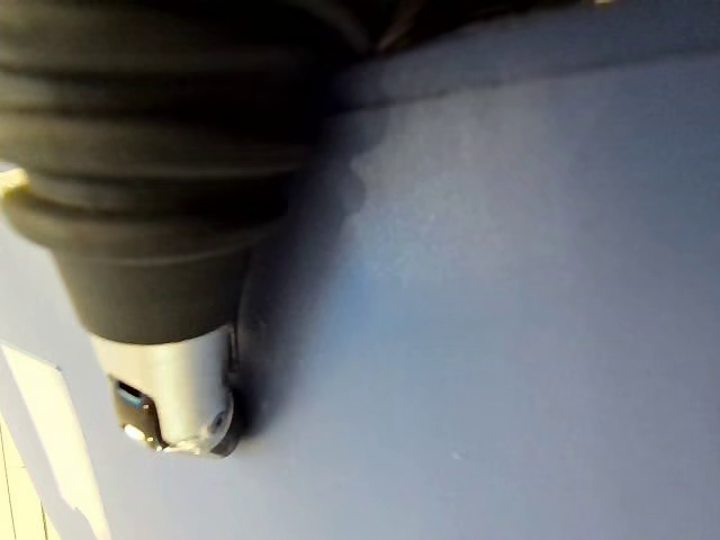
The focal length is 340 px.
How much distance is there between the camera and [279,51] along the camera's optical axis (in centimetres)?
7.9

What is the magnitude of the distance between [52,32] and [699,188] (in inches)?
6.36

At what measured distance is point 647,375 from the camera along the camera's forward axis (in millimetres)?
103

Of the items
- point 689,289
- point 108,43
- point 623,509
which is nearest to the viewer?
point 108,43

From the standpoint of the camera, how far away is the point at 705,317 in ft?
0.307

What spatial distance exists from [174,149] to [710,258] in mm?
151

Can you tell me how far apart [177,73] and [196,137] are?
15 millimetres

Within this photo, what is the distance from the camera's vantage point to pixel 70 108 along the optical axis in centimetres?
8.6

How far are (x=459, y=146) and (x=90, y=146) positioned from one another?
0.108 m

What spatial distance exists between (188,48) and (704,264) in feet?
0.484

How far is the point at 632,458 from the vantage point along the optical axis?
4.35 inches

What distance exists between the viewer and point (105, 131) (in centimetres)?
8.9

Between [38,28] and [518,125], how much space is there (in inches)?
4.83

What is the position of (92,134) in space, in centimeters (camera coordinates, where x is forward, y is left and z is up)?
(9.0, 6.9, 4.0)

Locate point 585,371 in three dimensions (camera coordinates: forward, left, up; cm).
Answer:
(11.0, -7.7, -2.9)

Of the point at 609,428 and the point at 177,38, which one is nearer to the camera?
the point at 177,38

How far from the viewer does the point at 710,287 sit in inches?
3.61

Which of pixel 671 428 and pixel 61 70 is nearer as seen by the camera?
pixel 61 70

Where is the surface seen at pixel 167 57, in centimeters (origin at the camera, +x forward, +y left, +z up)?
(8.1, 4.4, 5.5)

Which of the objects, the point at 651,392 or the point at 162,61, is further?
the point at 651,392

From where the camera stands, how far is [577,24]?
0.083 m

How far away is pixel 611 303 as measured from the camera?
10.3 centimetres

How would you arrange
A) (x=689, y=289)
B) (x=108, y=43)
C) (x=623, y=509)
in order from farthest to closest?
(x=623, y=509) > (x=689, y=289) > (x=108, y=43)
